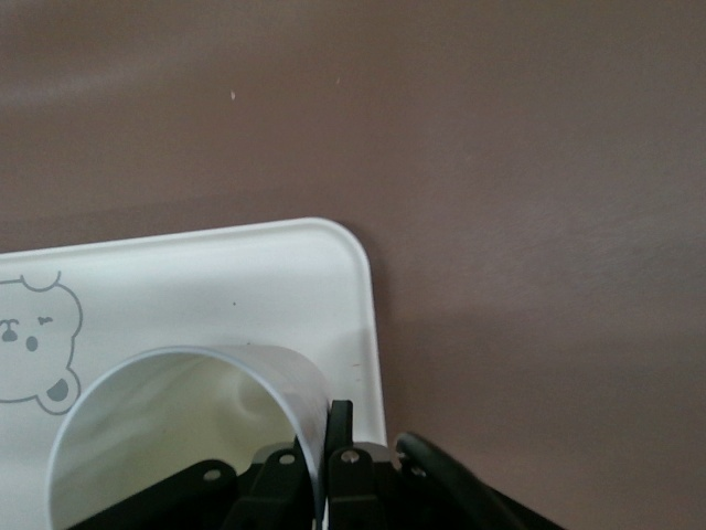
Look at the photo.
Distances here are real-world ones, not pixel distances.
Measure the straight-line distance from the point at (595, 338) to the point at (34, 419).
34.3 centimeters.

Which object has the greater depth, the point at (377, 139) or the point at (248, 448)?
The point at (377, 139).

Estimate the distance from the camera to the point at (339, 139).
25.1 centimeters.

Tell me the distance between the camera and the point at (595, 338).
23.2 centimeters.

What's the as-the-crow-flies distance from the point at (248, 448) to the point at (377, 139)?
17.9 centimeters.

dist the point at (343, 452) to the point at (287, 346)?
13.7 centimeters.

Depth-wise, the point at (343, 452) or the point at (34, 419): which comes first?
The point at (343, 452).

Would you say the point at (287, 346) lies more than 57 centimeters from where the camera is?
No.

